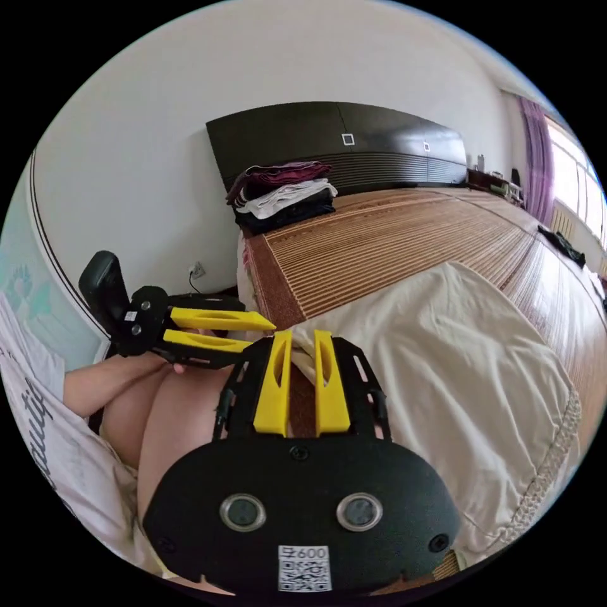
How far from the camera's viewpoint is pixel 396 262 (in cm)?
62.4

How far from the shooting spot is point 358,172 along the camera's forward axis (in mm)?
1659

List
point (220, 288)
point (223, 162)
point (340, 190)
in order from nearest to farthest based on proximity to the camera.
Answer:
point (223, 162)
point (340, 190)
point (220, 288)

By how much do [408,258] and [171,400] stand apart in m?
0.93

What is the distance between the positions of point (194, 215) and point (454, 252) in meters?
2.35

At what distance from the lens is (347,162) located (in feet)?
5.14

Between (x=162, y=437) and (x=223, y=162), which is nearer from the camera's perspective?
(x=162, y=437)

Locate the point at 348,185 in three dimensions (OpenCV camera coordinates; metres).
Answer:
(0.566, -1.485, 1.730)

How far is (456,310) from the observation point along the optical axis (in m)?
0.35

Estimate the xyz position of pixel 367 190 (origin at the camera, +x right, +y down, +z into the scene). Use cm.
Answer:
(83.4, -151.0, 181.2)

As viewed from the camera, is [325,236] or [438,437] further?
[325,236]

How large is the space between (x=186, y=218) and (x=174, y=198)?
28.4 cm

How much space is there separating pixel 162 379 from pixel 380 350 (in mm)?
590

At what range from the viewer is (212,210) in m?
1.70

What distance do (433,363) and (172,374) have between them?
2.107 ft

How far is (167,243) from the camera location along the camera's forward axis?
1739 mm

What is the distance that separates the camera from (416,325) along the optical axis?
0.36 metres

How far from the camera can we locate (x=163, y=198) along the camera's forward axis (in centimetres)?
138.5

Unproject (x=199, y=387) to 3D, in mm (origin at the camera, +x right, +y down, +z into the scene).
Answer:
(-249, 183, 378)

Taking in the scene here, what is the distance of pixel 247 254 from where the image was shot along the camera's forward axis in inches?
36.09

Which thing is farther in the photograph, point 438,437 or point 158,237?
point 158,237

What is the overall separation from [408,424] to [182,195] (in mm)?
2430

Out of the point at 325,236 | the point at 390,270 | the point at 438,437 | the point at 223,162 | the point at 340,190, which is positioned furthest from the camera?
the point at 340,190
